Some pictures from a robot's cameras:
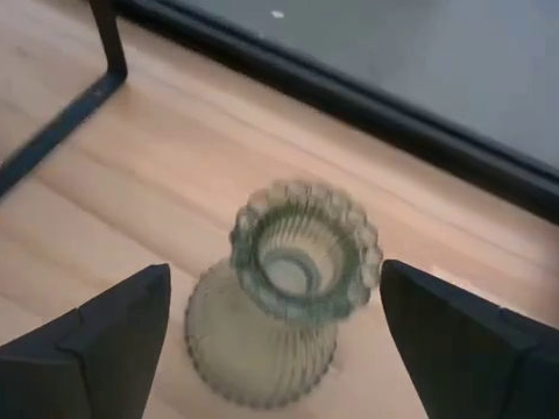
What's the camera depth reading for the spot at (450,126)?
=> 234 millimeters.
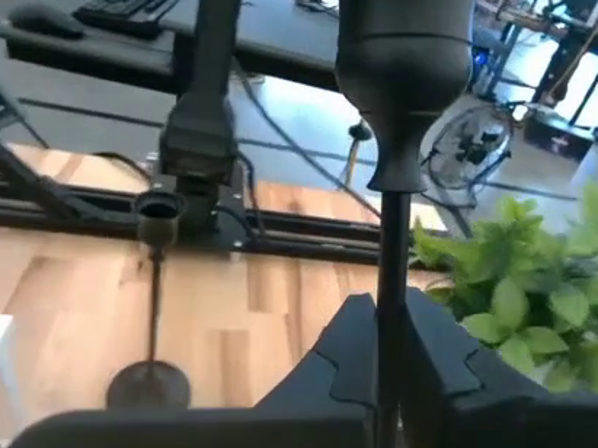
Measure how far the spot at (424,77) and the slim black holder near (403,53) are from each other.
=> 6 millimeters.
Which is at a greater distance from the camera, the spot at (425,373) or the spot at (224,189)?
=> The spot at (224,189).
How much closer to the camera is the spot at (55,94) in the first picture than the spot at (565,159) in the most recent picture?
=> 3554 millimeters.
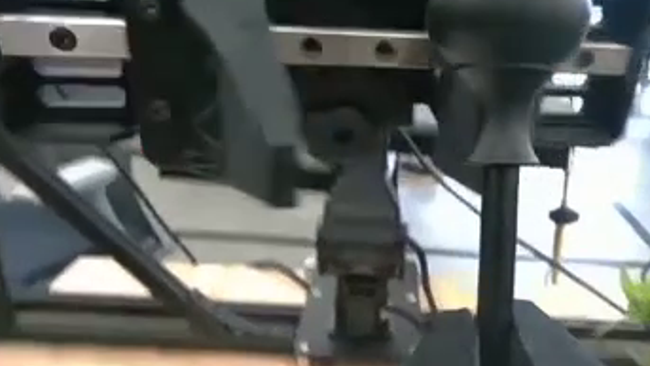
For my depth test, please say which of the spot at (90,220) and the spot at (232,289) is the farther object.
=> The spot at (232,289).
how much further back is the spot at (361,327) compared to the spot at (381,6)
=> 428 millimeters.
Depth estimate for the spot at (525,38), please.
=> 90 millimeters.
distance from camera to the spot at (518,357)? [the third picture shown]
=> 78 millimeters.
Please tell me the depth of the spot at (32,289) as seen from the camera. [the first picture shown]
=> 162 millimeters.
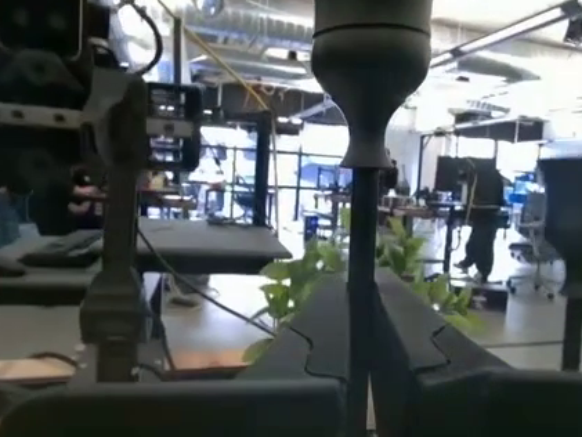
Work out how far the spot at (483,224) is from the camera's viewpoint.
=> 4559 millimeters.
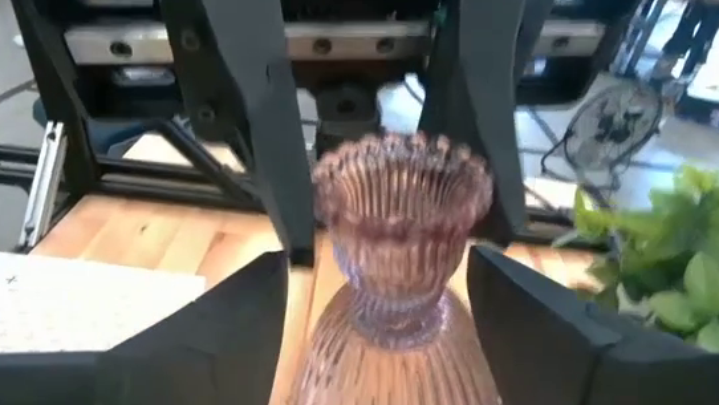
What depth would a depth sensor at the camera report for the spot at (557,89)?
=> 165 millimeters.
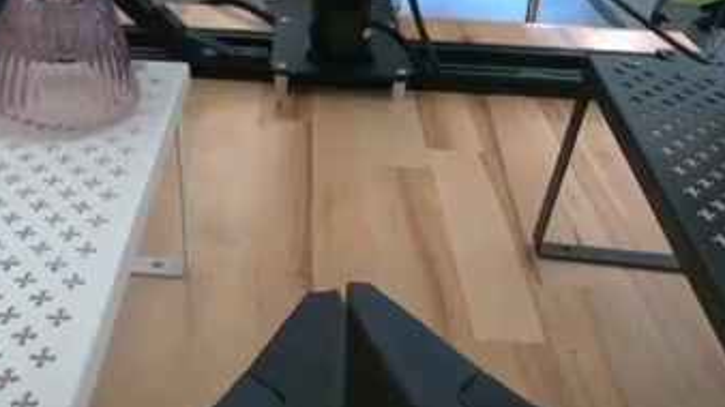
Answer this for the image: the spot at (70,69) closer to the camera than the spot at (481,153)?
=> Yep.
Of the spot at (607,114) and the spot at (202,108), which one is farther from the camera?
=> The spot at (202,108).
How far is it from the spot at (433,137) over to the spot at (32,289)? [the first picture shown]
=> 230 millimeters.
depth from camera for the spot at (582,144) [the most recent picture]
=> 603 millimeters.
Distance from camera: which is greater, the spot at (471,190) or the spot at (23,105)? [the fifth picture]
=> The spot at (23,105).
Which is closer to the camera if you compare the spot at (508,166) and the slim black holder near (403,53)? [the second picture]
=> The slim black holder near (403,53).
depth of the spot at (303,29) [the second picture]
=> 1039 millimeters.
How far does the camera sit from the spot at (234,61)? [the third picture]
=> 123 millimeters.
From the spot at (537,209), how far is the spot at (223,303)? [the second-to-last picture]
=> 654 millimeters.
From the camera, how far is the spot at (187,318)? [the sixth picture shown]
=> 389 millimeters.
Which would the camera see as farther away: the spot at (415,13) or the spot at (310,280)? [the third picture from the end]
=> The spot at (310,280).
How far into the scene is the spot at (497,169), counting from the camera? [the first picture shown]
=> 229 millimeters.
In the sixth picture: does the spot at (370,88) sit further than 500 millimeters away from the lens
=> Yep.
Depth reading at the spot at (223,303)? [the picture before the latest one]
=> 71 millimeters.
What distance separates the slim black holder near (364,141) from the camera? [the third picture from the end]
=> 95 millimeters.
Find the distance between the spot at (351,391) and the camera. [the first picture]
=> 167 millimeters.
